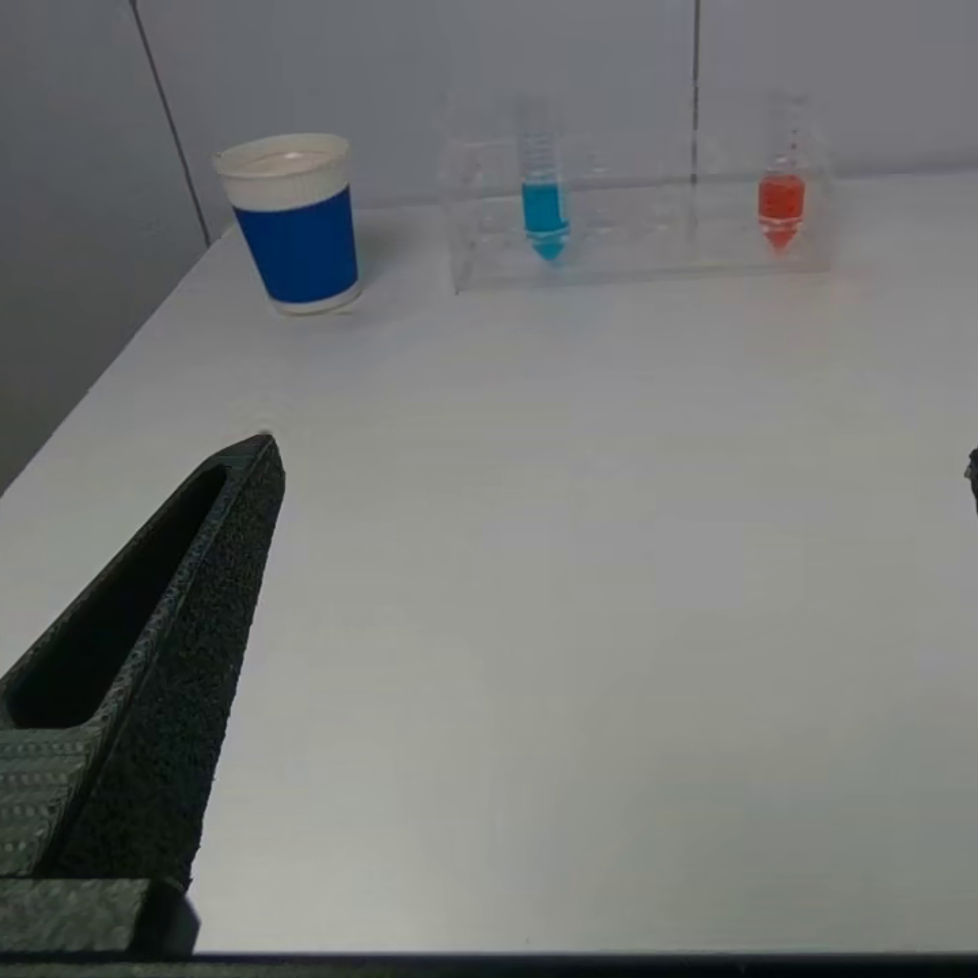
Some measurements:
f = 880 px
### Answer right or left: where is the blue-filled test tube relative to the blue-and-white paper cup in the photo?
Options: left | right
right

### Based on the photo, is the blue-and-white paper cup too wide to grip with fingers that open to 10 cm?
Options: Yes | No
No

